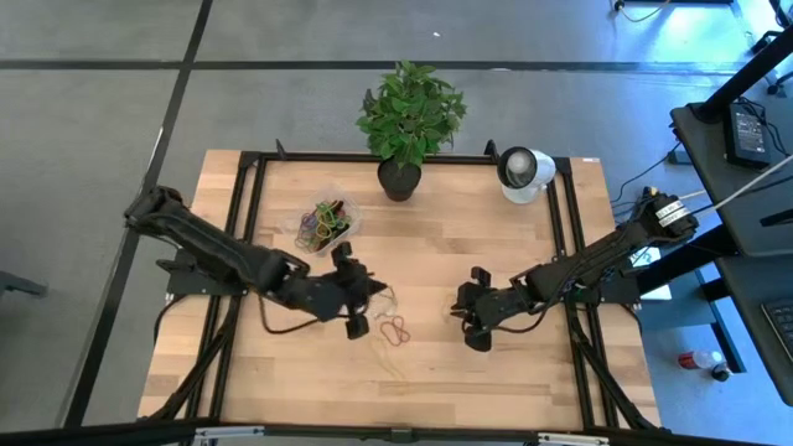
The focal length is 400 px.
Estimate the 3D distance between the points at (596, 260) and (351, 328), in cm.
45.9
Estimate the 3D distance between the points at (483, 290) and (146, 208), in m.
0.666
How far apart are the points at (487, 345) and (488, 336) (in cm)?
2.0
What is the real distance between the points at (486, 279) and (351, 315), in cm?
34.6
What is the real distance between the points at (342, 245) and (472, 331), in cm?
33.5
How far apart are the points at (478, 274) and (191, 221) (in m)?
0.599
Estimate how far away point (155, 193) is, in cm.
69.0
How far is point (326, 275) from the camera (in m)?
0.713
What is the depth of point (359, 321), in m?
0.710
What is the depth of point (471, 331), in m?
0.844
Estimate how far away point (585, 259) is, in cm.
71.9
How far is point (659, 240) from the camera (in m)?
0.667
